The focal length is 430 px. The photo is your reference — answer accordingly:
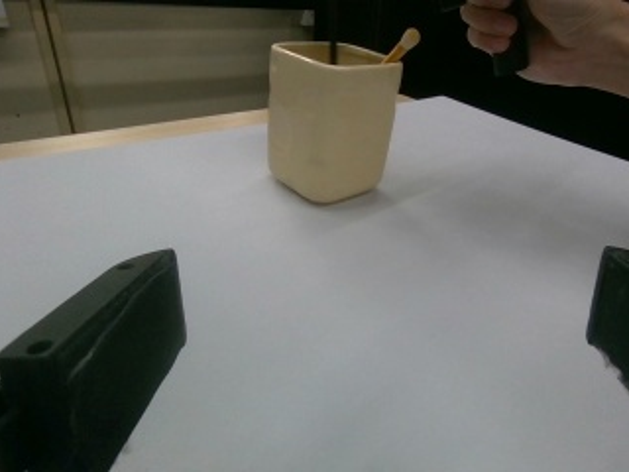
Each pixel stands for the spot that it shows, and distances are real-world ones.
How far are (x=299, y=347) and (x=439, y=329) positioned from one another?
3.21 inches

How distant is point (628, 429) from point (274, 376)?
0.566ft

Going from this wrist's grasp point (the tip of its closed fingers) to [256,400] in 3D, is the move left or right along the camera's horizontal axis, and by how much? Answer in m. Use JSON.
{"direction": "left", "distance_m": 0.043}

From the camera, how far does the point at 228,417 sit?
0.616ft

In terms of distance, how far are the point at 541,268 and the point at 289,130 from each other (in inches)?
8.45

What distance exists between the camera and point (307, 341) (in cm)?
22.8

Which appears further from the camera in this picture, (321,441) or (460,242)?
(460,242)

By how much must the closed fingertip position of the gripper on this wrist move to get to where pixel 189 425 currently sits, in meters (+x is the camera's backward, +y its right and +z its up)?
(-0.071, -0.070, -0.073)

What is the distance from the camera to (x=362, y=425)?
7.42 inches

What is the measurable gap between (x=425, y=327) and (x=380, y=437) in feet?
0.25

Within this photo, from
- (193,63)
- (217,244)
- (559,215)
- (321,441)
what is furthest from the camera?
(193,63)

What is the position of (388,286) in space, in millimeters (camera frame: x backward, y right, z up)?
(-271, 48, -32)

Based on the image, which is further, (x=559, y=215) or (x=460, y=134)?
(x=460, y=134)

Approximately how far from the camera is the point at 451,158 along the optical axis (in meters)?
0.47

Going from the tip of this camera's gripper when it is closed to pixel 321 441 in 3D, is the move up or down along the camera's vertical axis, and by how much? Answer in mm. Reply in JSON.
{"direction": "down", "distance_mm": 80}

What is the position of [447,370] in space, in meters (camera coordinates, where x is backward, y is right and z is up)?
(-0.218, 0.069, -0.070)

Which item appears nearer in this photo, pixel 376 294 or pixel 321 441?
pixel 321 441

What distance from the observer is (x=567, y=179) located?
0.45 metres

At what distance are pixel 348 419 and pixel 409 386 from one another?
0.04m

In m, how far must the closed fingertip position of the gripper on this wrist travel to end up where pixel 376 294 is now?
0.16

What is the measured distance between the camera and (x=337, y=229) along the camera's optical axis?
325 mm

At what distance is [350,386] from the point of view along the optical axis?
0.20 meters

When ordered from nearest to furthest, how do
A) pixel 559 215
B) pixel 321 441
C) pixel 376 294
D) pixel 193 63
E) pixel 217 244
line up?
pixel 321 441 → pixel 376 294 → pixel 217 244 → pixel 559 215 → pixel 193 63

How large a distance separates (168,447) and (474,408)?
5.43 inches

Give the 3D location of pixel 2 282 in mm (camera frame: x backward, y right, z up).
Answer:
(-248, -173, -26)

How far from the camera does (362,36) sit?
1.44 m

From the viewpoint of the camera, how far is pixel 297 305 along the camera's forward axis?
0.25m
